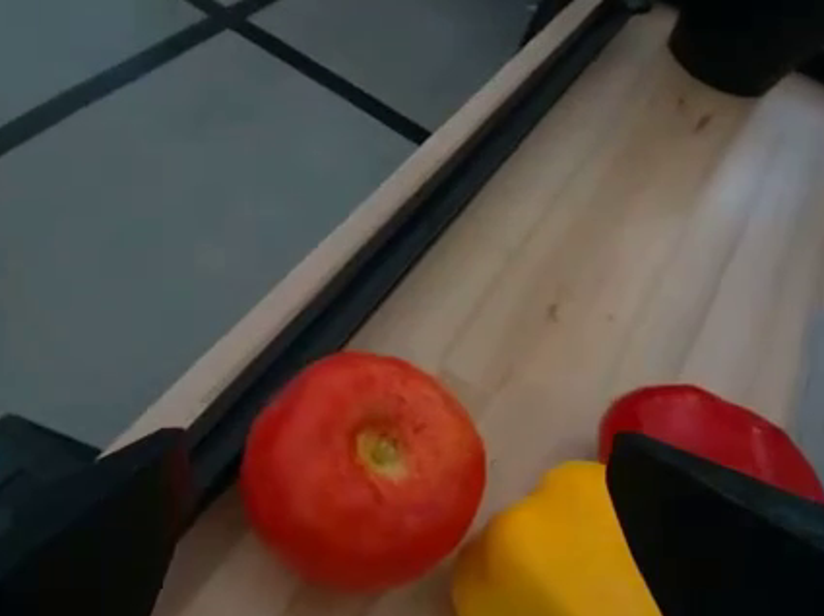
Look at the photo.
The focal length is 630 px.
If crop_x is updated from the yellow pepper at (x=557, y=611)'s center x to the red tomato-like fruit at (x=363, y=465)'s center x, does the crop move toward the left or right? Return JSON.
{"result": "left"}
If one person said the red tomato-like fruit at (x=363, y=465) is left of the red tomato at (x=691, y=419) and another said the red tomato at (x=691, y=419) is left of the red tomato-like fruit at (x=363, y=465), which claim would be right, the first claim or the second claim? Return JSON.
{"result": "the first claim"}
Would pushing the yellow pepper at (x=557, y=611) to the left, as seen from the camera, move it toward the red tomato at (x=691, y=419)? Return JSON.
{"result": "no"}
